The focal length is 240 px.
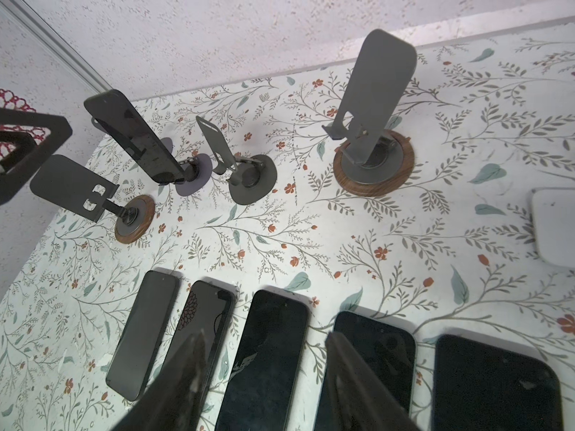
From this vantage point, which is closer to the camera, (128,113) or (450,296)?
(450,296)

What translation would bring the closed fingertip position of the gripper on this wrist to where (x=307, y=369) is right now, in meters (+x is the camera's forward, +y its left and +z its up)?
(0.155, -0.029, -0.097)

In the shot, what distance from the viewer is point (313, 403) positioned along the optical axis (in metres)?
0.237

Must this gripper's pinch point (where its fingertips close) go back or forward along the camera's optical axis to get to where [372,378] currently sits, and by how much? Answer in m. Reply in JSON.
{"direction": "back", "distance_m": 0.022}

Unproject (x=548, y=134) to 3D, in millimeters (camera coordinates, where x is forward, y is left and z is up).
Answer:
(265, -260, 77)

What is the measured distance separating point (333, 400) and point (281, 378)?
180mm

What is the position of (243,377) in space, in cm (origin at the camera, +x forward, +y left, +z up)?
(25.9, 4.8, -16.3)

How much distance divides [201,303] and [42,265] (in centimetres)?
45.7

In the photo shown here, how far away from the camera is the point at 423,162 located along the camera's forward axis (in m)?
0.296

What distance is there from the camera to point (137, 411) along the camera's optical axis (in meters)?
0.058

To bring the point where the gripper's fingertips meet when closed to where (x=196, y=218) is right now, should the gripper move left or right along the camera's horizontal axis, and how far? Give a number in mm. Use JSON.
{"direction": "left", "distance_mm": 142}

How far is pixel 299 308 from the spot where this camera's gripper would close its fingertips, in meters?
0.178

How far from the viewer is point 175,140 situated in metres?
0.496

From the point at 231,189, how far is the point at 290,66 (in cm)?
28.1

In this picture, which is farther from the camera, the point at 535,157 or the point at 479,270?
the point at 535,157

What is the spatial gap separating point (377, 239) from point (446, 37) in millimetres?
325

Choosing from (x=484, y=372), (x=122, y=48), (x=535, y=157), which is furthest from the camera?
(x=122, y=48)

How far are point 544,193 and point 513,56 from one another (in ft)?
0.597

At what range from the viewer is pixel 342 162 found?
0.320 meters

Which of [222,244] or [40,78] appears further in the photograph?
[40,78]

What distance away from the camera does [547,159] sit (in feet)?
0.842

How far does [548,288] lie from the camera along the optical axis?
0.219 m

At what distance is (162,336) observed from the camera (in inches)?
12.55

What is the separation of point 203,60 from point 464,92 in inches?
19.51

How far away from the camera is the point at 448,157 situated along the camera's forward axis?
11.37 inches

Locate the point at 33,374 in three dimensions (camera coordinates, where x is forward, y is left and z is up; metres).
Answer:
(0.366, 0.421, -0.247)

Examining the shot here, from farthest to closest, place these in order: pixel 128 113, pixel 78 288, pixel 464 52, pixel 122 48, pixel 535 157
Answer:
pixel 122 48, pixel 78 288, pixel 464 52, pixel 128 113, pixel 535 157
